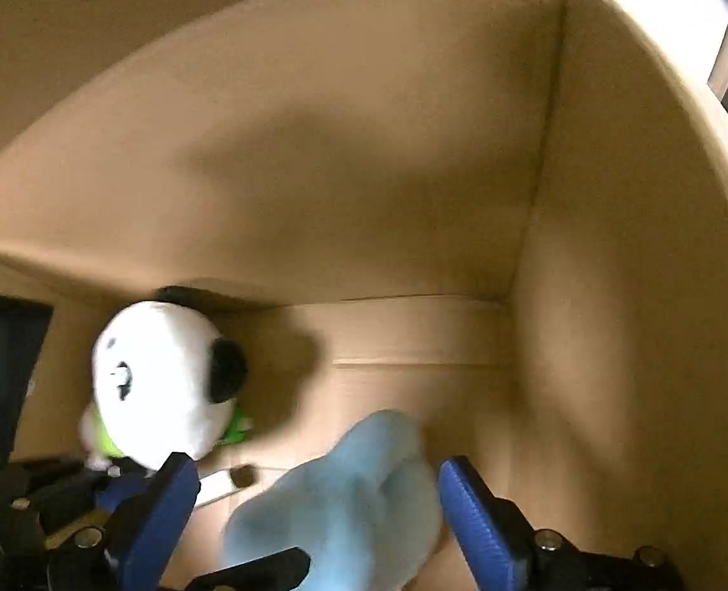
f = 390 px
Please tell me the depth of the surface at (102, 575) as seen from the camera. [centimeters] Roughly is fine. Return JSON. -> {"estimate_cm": 6}
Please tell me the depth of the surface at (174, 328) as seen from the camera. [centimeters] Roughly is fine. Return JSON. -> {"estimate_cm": 31}
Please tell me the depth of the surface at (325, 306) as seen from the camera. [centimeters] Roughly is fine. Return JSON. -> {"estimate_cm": 42}
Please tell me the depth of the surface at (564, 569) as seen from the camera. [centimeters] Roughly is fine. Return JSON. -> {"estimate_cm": 7}
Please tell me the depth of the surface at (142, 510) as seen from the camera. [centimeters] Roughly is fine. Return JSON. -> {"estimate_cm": 8}
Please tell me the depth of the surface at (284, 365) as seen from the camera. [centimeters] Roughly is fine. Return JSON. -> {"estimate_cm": 41}
